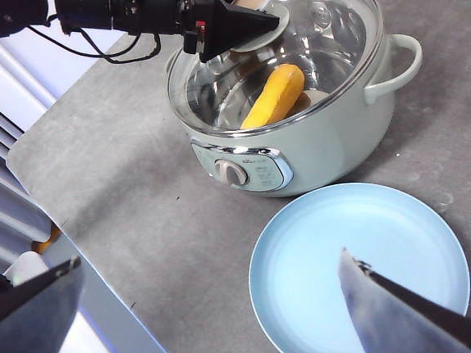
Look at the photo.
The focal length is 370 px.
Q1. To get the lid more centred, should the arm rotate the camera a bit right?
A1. Yes

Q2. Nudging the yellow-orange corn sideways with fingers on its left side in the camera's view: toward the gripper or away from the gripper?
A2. Away from the gripper

